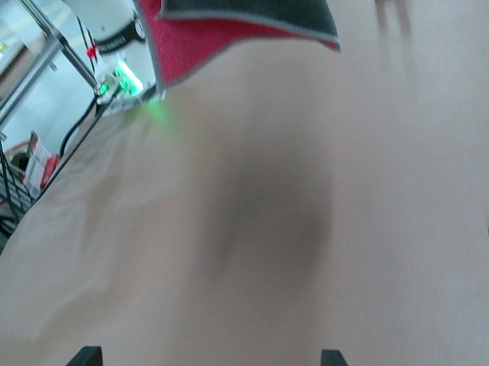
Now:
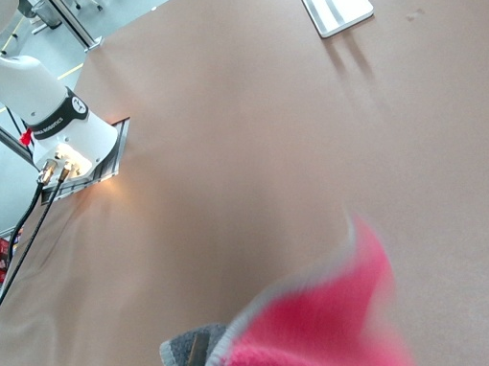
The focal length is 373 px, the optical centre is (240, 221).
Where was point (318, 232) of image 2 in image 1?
[319, 165]
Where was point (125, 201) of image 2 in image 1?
[164, 121]
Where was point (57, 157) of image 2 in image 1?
[114, 74]
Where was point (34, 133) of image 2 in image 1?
[98, 48]
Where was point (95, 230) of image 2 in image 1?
[134, 141]
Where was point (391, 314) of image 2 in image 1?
[358, 236]
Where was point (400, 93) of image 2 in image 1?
[430, 57]
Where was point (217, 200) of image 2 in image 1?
[241, 129]
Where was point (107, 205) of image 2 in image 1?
[149, 122]
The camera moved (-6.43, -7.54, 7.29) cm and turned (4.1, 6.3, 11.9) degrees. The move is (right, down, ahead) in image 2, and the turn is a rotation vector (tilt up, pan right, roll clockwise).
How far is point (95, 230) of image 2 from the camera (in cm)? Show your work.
Match in image 1: (134, 141)
Lens distortion: small
Without the rotation = (134, 141) rotated by (-4.1, -6.3, -11.9) degrees = (78, 194)
Parallax in y = 194 - 230 = -36 px
Pixels from centre = 194 - 221 = -27 px
Depth = (focal length * move down - pixels from centre * move ahead) / parallax = (373 * (-7.54) - (-27) * 7.29) / (-36) = (-2812.42 - (-196.83)) / (-36) = -2615.59 / (-36) = 72.7 cm
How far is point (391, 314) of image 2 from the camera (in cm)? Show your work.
Match in image 1: (358, 236)
Lens distortion: small
Without the rotation = (358, 236) rotated by (-4.1, -6.3, -11.9) degrees = (318, 242)
Parallax in x = 318 - 391 = -73 px
Pixels from centre = 318 - 240 = 78 px
Depth = (focal length * move right - pixels from centre * move ahead) / parallax = (373 * (-6.43) - 78 * 7.29) / (-73) = (-2398.39 - 568.62) / (-73) = -2967.01 / (-73) = 40.6 cm
